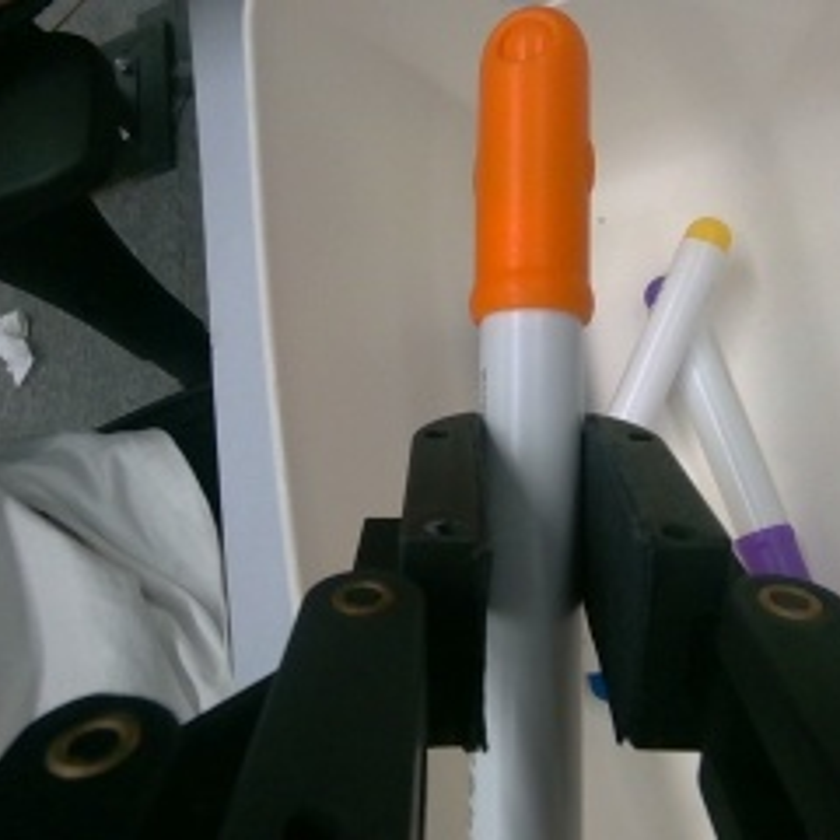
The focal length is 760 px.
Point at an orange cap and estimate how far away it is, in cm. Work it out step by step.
Pixel: (533, 152)
Edges: (477, 164), (593, 164)
Apparent size = 593 − 477 = 116 px
Actual size ≈ 1.7 cm
Distance = focal length × actual size / apparent size = 760 × 1.7 / 116 = 11.1 cm
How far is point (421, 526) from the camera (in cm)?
7.8
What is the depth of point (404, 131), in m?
0.21
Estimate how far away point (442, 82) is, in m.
0.22
